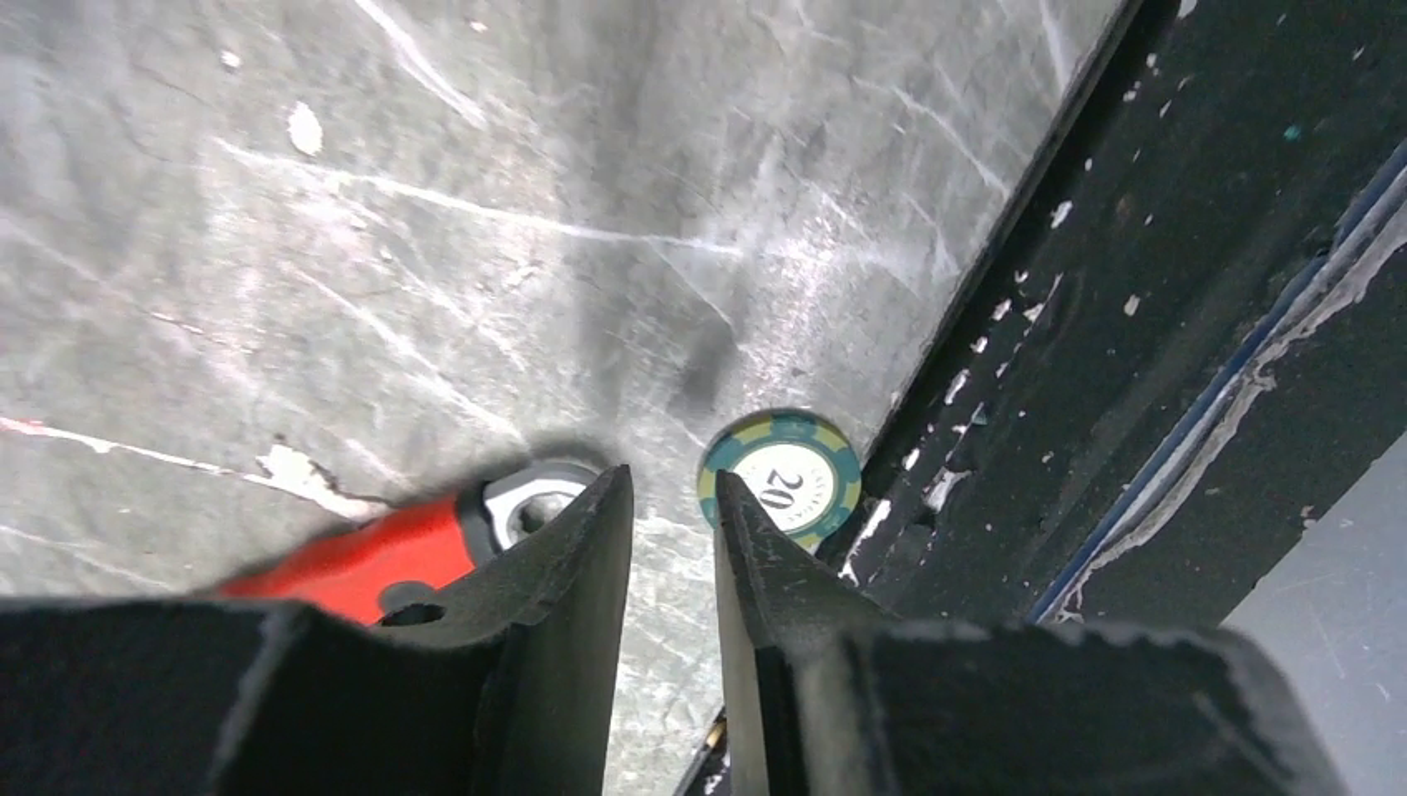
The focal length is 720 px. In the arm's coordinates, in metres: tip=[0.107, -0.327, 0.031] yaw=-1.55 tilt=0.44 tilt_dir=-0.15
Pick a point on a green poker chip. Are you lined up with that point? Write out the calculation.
Green poker chip: pixel (783, 448)
Spot straight below the gripper: (668, 435)
Gap right in the image ≈ 0.026 m
Gap up in the image ≈ -0.001 m
Image right, in the arm's axes = (cos(yaw), sin(yaw)) = (cos(-1.55), sin(-1.55)) = (0.021, -1.000)
Image up, in the arm's axes = (-sin(yaw), cos(yaw)) = (1.000, 0.021)
Move = gap right × image right + gap up × image up = 0.026 × (0.021, -1.000) + (-0.001) × (1.000, 0.021) = (0.000, -0.026) m
New position = tip + move = (0.107, -0.327) + (0.000, -0.026) = (0.107, -0.353) m
Distance to move = √(0.000² + (-0.026)²) = 0.026 m
Lined up (within 0.02 m)? 0.026 ≥ 0.02, so no
